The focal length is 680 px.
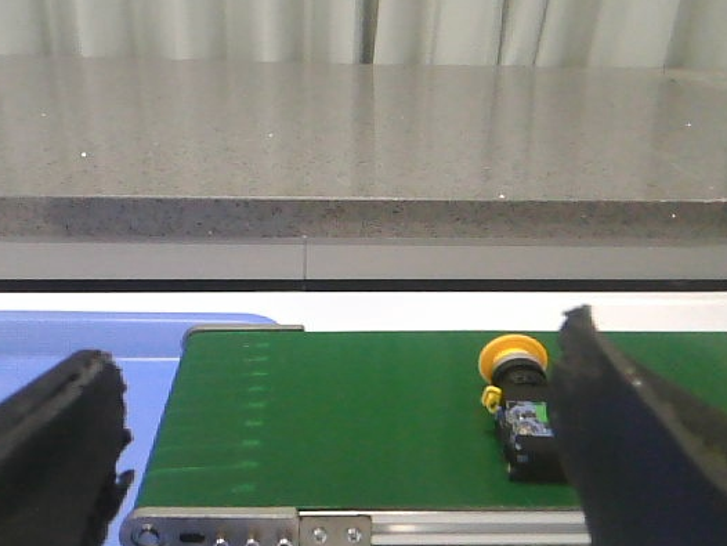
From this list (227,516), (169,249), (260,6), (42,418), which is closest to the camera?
(42,418)

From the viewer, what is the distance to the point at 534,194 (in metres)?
0.61

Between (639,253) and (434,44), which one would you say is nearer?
(639,253)

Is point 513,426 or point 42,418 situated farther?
point 513,426

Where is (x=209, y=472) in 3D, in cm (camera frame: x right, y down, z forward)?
(-7.6, 9.8, 34.1)

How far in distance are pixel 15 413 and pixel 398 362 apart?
0.35 m

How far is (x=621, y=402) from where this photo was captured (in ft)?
0.29

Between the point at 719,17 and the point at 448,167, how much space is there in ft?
2.49

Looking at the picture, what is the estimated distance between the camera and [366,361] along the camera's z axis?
42.9cm

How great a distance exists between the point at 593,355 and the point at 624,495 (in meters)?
0.02

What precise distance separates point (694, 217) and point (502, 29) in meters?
0.60

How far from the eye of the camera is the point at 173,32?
3.444ft

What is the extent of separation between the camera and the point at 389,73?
1.06 m

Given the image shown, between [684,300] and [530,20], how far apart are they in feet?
2.02

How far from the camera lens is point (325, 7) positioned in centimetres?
104.7

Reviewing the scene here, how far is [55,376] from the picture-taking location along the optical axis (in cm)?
9.4

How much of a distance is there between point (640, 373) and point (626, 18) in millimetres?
1181

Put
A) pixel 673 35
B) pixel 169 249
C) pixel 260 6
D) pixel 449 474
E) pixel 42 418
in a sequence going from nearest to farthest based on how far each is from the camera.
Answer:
pixel 42 418, pixel 449 474, pixel 169 249, pixel 260 6, pixel 673 35

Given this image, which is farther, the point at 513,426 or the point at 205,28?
the point at 205,28

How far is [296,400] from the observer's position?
39.3 cm

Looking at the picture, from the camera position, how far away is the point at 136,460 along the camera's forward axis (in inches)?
17.14

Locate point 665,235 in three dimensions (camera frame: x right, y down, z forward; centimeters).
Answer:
(26.9, -3.4, 61.9)

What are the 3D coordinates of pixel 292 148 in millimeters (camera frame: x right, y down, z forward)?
(-76, -132, 713)
